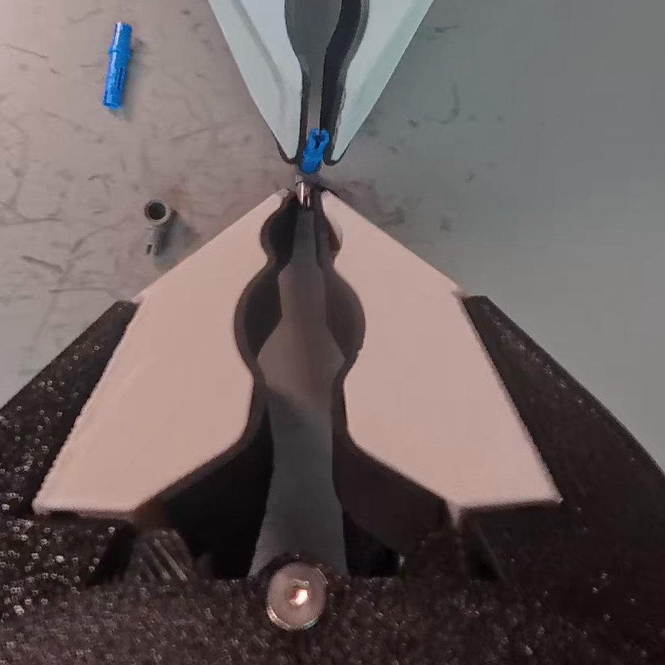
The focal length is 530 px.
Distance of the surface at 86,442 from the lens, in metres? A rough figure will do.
Estimated at 0.07m.
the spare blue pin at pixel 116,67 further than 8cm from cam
yes
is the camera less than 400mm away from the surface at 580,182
yes
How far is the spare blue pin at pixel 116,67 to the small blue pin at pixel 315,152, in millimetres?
63mm or so.
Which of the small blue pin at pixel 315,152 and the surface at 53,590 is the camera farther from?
The farther one is the small blue pin at pixel 315,152.
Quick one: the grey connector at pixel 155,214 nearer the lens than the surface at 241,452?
no
